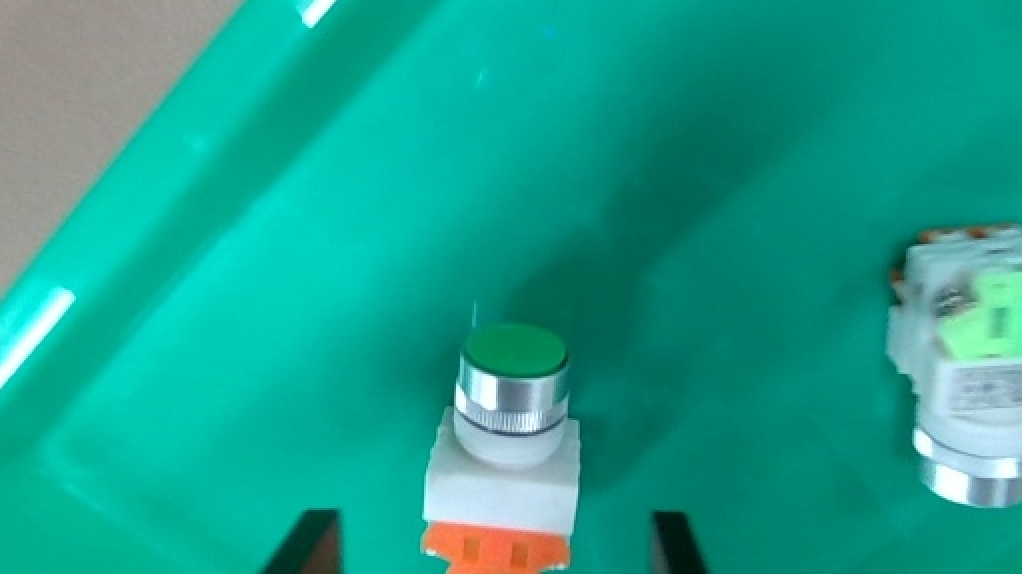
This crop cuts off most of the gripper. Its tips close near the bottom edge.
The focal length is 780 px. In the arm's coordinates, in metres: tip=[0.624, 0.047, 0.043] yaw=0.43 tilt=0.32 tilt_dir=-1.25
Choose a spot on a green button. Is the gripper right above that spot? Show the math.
Green button: pixel (513, 351)
Where the gripper would land: (503, 481)
Gap right in the image ≈ 0.002 m
Gap up in the image ≈ 0.026 m
Image right, in the arm's axes = (cos(yaw), sin(yaw)) = (cos(0.43), sin(0.43)) = (0.909, 0.417)
Image up, in the arm's axes = (-sin(yaw), cos(yaw)) = (-0.417, 0.909)
Move = gap right · image right + gap up · image up = 0.002 · (0.909, 0.417) + 0.026 · (-0.417, 0.909) = (-0.009, 0.024) m
New position = tip + move = (0.624, 0.047) + (-0.009, 0.024) = (0.615, 0.071) m
Distance to move = √((-0.009)² + 0.024²) = 0.026 m
Lined up (within 0.02 m)? 0.026 ≥ 0.02, so no
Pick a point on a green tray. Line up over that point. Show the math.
Green tray: pixel (629, 65)
Where the gripper would land: (503, 481)
Gap right in the image ≈ 0.030 m
Gap up in the image ≈ 0.091 m
Image right, in the arm's axes = (cos(yaw), sin(yaw)) = (cos(0.43), sin(0.43)) = (0.909, 0.417)
Image up, in the arm's axes = (-sin(yaw), cos(yaw)) = (-0.417, 0.909)
Move = gap right · image right + gap up · image up = 0.030 · (0.909, 0.417) + 0.091 · (-0.417, 0.909) = (-0.011, 0.095) m
New position = tip + move = (0.624, 0.047) + (-0.011, 0.095) = (0.613, 0.142) m
Distance to move = √((-0.011)² + 0.095²) = 0.096 m
Lined up before the move (within 0.02 m)? 0.096 ≥ 0.02, so no
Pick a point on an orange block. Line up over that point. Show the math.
Orange block: pixel (487, 557)
Where the gripper would land: (503, 481)
Gap right in the image ≈ -0.005 m
Gap up in the image ≈ -0.023 m
Image right, in the arm's axes = (cos(yaw), sin(yaw)) = (cos(0.43), sin(0.43)) = (0.909, 0.417)
Image up, in the arm's axes = (-sin(yaw), cos(yaw)) = (-0.417, 0.909)
Move = gap right · image right + gap up · image up = -0.005 · (0.909, 0.417) + (-0.023) · (-0.417, 0.909) = (0.005, -0.023) m
New position = tip + move = (0.624, 0.047) + (0.005, -0.023) = (0.629, 0.024) m
Distance to move = √(0.005² + (-0.023)²) = 0.024 m
Lined up before the move (within 0.02 m)? 0.024 ≥ 0.02, so no
